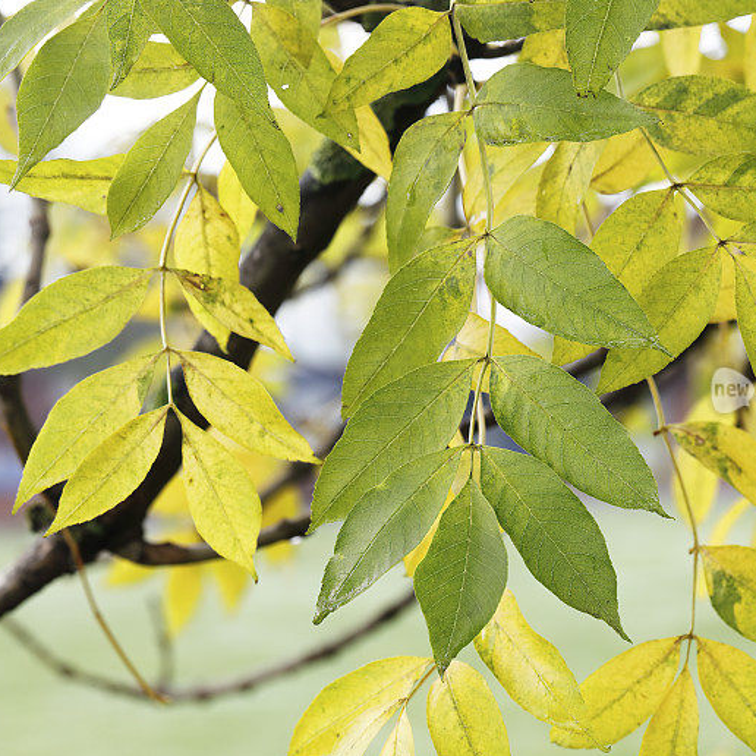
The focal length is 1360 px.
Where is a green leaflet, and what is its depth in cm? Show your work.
Position in the image: (462, 575)
Edges: (444, 670), (476, 482)
Span in pixels = sqrt((476 - 444)^2 + (670 - 482)^2) = 191 px
True span: about 6.4 cm
Distance from the camera = focal length * true span / span in pixels = 1360 * 6.4 / 191 = 45.6 cm
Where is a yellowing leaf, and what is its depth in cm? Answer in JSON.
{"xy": [66, 320], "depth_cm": 53.6}
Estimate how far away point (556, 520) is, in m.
0.47
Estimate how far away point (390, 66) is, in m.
0.51
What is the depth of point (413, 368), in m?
0.48
